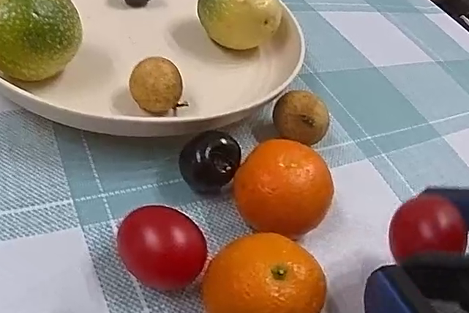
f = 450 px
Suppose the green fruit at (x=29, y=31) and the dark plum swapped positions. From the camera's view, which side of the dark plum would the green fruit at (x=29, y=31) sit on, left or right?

Right

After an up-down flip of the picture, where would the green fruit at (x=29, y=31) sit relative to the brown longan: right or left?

Left

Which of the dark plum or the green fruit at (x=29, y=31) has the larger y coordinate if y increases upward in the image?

The green fruit

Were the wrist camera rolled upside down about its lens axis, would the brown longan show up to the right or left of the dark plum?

Left

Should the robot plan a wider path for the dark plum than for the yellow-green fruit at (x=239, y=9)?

No

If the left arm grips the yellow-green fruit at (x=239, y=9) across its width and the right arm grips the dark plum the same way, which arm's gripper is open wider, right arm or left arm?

Left arm

